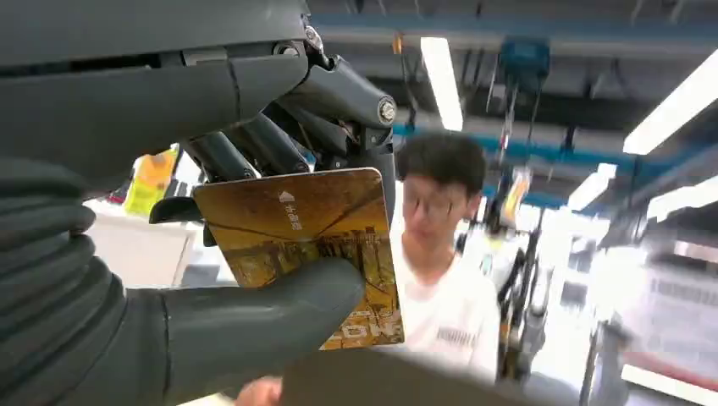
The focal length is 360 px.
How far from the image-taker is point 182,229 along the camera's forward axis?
2.011 feet

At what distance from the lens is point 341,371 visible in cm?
27.2

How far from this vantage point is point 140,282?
57.5 centimetres
